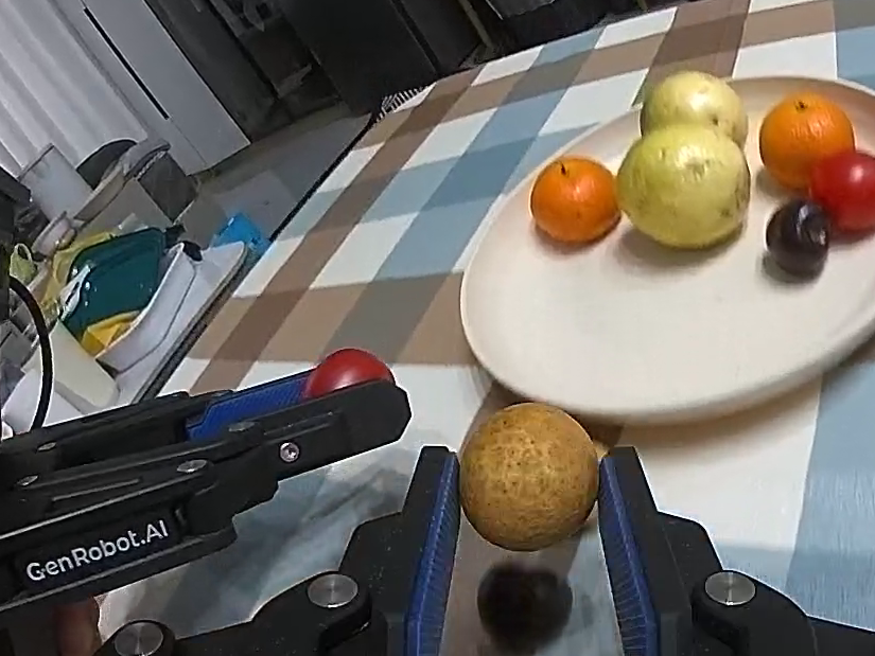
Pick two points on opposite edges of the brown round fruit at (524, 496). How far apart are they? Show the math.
Actual span ~ 2.8 cm
Edge pixels: (514, 551), (542, 404)
Span in the image = sqrt((542 - 514)**2 + (551 - 404)**2) = 150 px
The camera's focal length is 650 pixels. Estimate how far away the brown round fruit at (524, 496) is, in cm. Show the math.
Distance = focal length * actual span / span in the image = 650 * 2.8 / 150 = 12.1 cm
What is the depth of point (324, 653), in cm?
6.5
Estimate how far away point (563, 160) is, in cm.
27.7
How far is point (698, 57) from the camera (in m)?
0.38
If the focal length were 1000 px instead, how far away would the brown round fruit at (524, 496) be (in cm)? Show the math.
Distance = focal length * actual span / span in the image = 1000 * 2.8 / 150 = 18.7 cm
